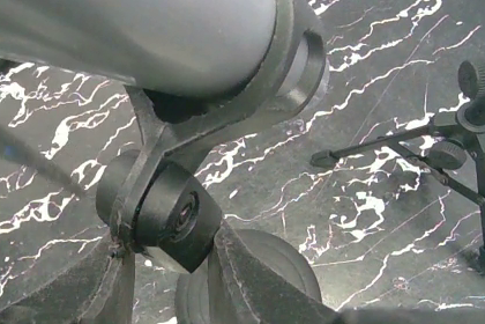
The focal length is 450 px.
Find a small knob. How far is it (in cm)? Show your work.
Position in the image: (475, 72)
Edges: (476, 60), (476, 97)
Span in pixels = 97 - 60 = 37 px
Real span ≈ 1.9 cm
Distance from the camera = focal length × real span / span in pixels = 450 × 1.9 / 37 = 23.1 cm
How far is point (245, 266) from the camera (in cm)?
10.1
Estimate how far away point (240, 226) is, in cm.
38.6
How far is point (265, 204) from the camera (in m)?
0.394
